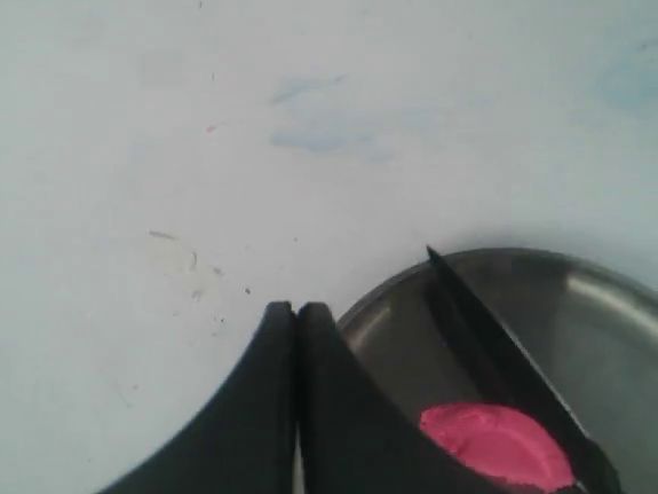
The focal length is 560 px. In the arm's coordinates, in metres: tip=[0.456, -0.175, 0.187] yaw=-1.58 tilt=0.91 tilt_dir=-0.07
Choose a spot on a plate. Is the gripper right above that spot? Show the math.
Plate: pixel (583, 319)
Going straight down, the gripper lands at: (263, 453)
Gap right in the picture ≈ 0.166 m
Gap up in the picture ≈ 0.064 m
Picture right, in the arm's axes = (cos(yaw), sin(yaw)) = (cos(-1.58), sin(-1.58)) = (-0.009, -1.000)
Picture up, in the arm's axes = (-sin(yaw), cos(yaw)) = (1.000, -0.009)
Move = gap right × picture right + gap up × picture up = 0.166 × (-0.009, -1.000) + 0.064 × (1.000, -0.009) = (0.063, -0.167) m
Target = tip + move = (0.456, -0.175) + (0.063, -0.167) = (0.519, -0.342) m
Length of the move = √(0.063² + (-0.167)²) = 0.178 m
Lined up (within 0.02 m)? 0.178 ≥ 0.02, so no
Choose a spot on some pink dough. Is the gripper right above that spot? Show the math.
Pink dough: pixel (504, 445)
Going straight down, the gripper lands at: (263, 453)
Gap right in the picture ≈ 0.104 m
Gap up in the picture ≈ 0.000 m
Picture right, in the arm's axes = (cos(yaw), sin(yaw)) = (cos(-1.58), sin(-1.58)) = (-0.009, -1.000)
Picture up, in the arm's axes = (-sin(yaw), cos(yaw)) = (1.000, -0.009)
Move = gap right × picture right + gap up × picture up = 0.104 × (-0.009, -1.000) + 0.000 × (1.000, -0.009) = (-0.001, -0.104) m
Target = tip + move = (0.456, -0.175) + (-0.001, -0.104) = (0.455, -0.279) m
Length of the move = √((-0.001)² + (-0.104)²) = 0.104 m
Lined up (within 0.02 m)? 0.104 ≥ 0.02, so no
